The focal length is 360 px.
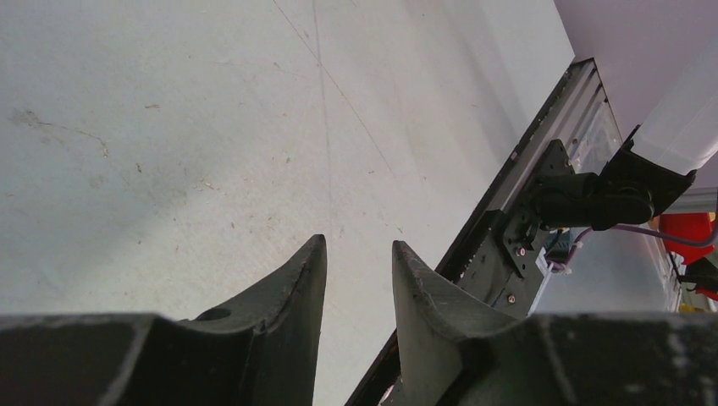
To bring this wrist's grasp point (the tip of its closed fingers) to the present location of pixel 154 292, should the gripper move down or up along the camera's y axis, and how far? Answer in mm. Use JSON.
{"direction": "down", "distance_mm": 33}

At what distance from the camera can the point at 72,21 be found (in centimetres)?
19.2

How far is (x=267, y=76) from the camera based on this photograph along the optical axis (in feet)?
0.842

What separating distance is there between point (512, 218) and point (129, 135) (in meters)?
0.368

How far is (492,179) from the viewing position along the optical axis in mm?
410

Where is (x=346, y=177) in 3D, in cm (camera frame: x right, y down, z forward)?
(-1.1, -2.2, 29.2)

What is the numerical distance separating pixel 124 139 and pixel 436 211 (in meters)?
0.258

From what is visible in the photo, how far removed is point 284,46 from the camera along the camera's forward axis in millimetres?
267

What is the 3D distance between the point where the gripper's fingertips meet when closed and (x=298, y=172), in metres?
0.131

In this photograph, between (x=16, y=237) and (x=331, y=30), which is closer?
(x=16, y=237)

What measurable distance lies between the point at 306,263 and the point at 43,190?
160 mm

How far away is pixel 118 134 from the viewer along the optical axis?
0.201 meters

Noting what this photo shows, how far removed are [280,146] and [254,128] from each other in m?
0.022

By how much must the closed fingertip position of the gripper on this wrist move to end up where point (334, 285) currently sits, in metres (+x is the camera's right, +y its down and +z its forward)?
(-0.019, 0.044, 0.129)

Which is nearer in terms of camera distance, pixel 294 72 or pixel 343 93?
pixel 294 72

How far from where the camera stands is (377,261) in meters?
0.304

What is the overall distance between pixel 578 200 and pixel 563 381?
424mm

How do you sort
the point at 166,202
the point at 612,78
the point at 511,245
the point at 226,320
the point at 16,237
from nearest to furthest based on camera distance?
the point at 226,320 < the point at 16,237 < the point at 166,202 < the point at 511,245 < the point at 612,78

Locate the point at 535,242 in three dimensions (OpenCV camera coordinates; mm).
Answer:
(207, 45, 430)

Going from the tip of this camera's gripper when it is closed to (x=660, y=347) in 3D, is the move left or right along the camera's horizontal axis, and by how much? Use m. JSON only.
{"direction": "right", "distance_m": 0.028}

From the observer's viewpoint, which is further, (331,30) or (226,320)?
(331,30)

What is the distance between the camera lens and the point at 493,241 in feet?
1.304

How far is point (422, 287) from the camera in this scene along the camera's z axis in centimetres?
9.3

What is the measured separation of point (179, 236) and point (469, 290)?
10.78 inches

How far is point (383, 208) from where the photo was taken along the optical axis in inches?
12.30

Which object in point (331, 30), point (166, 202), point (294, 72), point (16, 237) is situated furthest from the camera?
point (331, 30)

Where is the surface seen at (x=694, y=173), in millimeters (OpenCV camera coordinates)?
(290, -27, 313)
